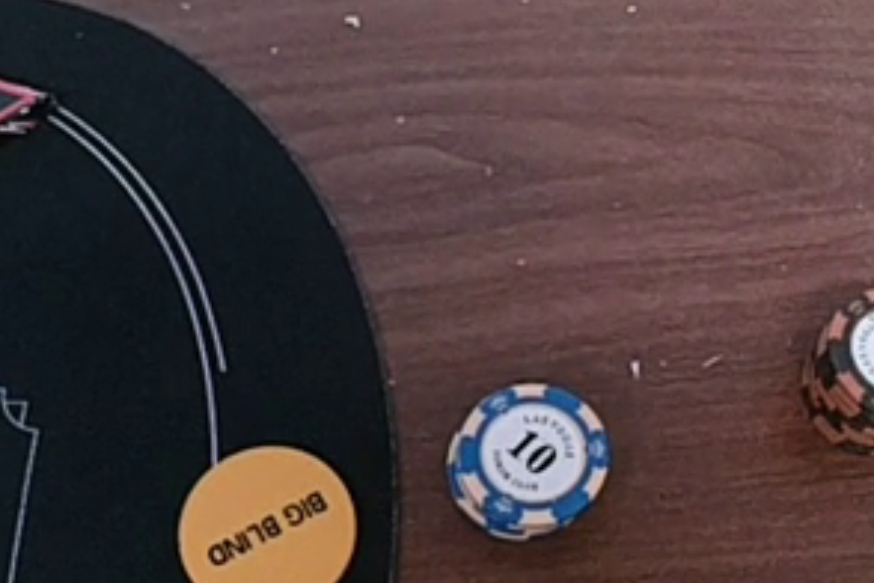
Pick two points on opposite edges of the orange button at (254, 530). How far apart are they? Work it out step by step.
Real span ≈ 4.9 cm
Edges: (176, 530), (355, 530)
Span in pixels = 355 − 176 = 179 px
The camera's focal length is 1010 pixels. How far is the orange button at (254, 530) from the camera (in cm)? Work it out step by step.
Depth = focal length × real span ÷ span in pixels = 1010 × 4.9 ÷ 179 = 27.6 cm
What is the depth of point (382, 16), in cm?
37.2
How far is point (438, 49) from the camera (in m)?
0.359
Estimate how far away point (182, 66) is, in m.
0.368
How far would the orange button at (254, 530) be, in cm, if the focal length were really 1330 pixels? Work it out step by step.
Depth = focal length × real span ÷ span in pixels = 1330 × 4.9 ÷ 179 = 36.4 cm
